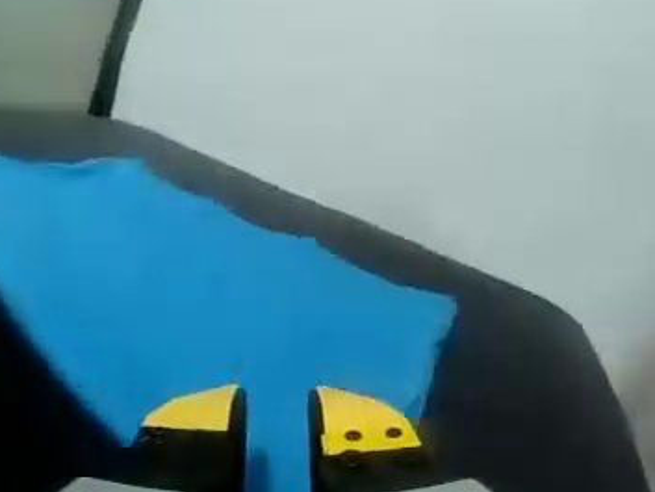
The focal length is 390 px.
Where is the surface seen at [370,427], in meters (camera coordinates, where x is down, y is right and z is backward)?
(0.044, 0.011, -0.088)

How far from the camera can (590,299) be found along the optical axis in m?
0.559

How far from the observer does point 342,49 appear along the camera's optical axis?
2.223 feet

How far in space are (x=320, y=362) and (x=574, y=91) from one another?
594 millimetres

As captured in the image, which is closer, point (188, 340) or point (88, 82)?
point (188, 340)

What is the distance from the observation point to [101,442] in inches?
4.86

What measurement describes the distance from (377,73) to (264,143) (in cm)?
27.6

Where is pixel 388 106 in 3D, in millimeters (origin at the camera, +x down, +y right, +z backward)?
(-246, 113, -664)

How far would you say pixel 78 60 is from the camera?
851 mm

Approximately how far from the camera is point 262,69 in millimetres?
756

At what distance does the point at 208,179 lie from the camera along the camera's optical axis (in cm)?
62.9

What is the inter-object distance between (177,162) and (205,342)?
53.3 centimetres

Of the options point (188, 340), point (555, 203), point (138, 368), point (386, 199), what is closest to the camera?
point (138, 368)

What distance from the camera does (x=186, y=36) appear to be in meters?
0.828

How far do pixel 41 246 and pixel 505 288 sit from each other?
23.59 inches

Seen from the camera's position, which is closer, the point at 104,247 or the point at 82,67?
the point at 104,247

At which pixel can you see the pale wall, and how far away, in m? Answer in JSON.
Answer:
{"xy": [527, 41], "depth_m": 0.534}

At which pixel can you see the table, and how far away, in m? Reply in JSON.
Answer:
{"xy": [527, 377], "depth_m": 0.307}

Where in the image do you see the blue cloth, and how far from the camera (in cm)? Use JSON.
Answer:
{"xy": [193, 294], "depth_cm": 26.2}

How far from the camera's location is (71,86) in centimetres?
87.4
